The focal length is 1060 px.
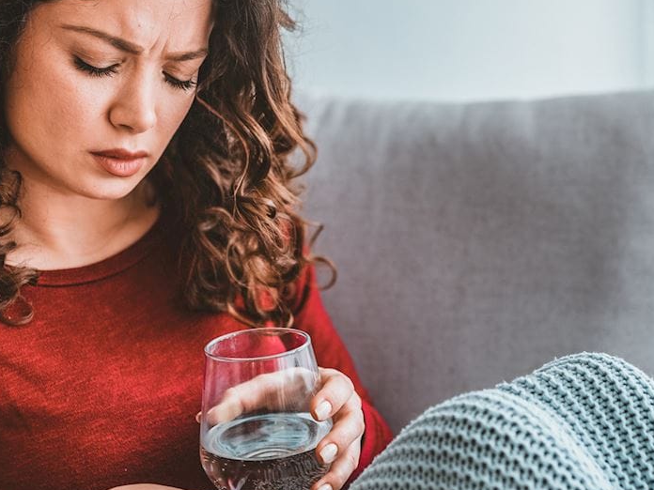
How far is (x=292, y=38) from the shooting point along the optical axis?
5.63 ft

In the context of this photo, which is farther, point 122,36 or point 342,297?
point 342,297

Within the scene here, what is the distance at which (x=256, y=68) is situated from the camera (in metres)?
1.16

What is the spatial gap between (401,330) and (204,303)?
0.98ft

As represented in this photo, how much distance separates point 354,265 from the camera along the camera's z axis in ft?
4.55

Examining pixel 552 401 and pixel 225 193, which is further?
pixel 225 193

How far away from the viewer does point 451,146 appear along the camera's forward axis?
1.38 meters

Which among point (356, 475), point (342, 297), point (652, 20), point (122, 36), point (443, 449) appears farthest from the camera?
point (652, 20)

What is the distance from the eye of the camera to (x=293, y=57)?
5.37ft

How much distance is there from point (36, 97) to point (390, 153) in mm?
527

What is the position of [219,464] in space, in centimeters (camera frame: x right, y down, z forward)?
(-8, 16, 81)

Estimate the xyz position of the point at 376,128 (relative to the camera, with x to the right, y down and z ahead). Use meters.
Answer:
(0.07, -0.16, 1.44)

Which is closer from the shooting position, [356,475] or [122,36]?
[122,36]

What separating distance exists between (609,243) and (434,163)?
0.82 ft

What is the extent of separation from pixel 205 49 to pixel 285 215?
26cm

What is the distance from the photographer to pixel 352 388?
2.96 ft

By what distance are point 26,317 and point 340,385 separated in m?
0.35

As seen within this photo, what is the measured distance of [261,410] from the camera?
79 centimetres

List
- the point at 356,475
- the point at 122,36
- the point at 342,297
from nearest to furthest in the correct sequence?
the point at 122,36 < the point at 356,475 < the point at 342,297

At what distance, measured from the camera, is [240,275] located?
46.7 inches

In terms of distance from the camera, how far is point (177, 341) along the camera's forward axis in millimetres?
1146

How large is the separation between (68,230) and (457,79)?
88cm

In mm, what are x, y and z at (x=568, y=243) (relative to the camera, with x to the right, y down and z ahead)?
(300, -2, 1297)
